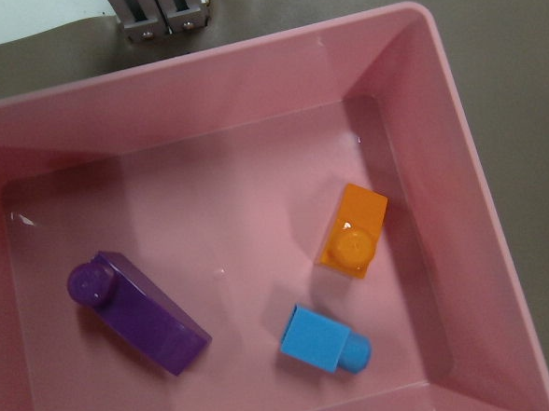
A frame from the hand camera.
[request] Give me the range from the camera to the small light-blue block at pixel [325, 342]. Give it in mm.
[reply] 281 millimeters
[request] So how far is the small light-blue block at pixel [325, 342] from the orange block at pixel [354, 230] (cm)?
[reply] 7.7 centimeters
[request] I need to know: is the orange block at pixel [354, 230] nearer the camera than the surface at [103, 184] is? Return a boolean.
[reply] True
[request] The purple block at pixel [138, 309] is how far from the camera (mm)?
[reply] 284 millimeters
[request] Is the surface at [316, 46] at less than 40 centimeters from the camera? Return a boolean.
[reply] True
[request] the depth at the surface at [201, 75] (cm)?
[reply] 26.1 centimeters
